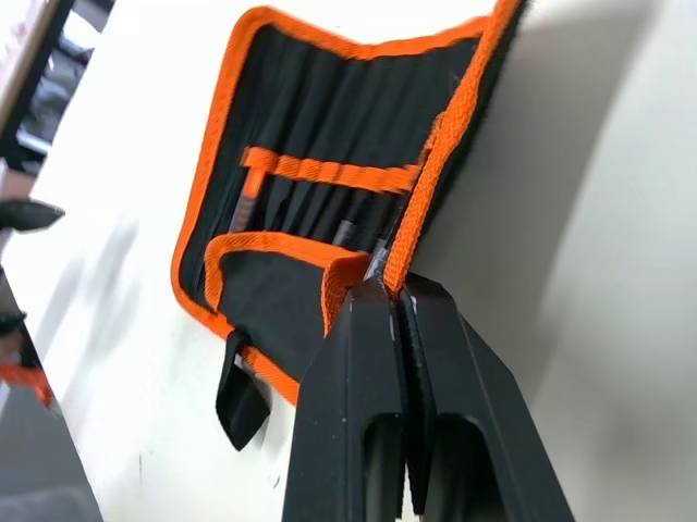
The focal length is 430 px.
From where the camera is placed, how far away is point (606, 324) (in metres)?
0.110

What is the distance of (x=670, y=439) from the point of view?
9.6 centimetres

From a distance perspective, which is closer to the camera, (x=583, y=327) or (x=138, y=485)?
(x=583, y=327)

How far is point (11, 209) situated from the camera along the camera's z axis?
297 millimetres

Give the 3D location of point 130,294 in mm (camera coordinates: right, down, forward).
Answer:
(-165, 28, 319)

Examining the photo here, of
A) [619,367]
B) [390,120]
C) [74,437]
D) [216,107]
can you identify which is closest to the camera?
[619,367]

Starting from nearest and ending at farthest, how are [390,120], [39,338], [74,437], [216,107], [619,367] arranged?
[619,367] < [390,120] < [216,107] < [74,437] < [39,338]

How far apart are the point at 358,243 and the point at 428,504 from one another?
102 millimetres

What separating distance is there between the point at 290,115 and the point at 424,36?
6.8 cm

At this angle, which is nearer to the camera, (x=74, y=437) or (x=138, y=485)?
(x=138, y=485)

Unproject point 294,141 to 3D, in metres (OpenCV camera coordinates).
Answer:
(-0.025, -0.053, 0.194)

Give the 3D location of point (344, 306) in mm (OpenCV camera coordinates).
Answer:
(-1, 9, 76)

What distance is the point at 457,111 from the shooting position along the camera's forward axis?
10.8 cm

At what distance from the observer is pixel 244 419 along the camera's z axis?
0.178 m

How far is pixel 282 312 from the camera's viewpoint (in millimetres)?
175

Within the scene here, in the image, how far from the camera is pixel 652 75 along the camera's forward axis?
0.120 m

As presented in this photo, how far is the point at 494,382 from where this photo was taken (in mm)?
63

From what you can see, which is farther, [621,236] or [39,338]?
[39,338]

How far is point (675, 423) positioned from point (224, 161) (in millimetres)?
201

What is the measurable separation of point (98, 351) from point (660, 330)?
0.356m

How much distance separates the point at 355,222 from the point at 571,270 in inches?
2.95

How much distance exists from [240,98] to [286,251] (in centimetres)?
8.6

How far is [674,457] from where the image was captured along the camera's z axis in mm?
94
